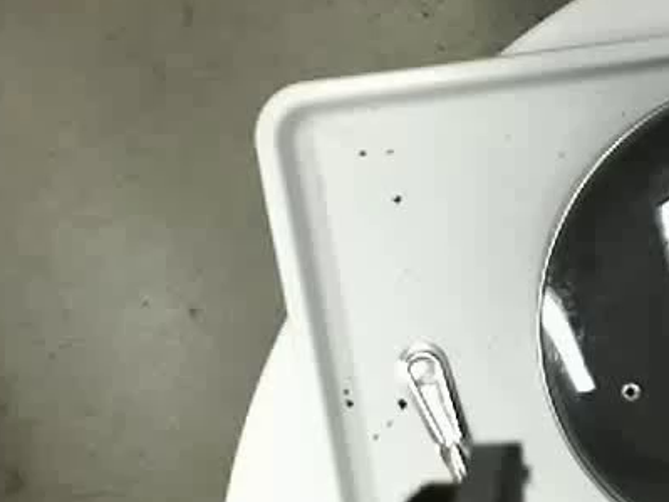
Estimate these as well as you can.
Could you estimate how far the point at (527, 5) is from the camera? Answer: about 1.49 m
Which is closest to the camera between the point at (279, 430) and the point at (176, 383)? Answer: the point at (279, 430)
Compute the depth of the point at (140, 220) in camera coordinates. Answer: about 1.61 m
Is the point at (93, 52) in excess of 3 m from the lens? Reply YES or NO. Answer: NO
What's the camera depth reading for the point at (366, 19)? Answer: about 1.53 m
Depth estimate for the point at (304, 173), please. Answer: about 0.74 m
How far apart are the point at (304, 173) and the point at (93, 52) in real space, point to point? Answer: about 0.92 m
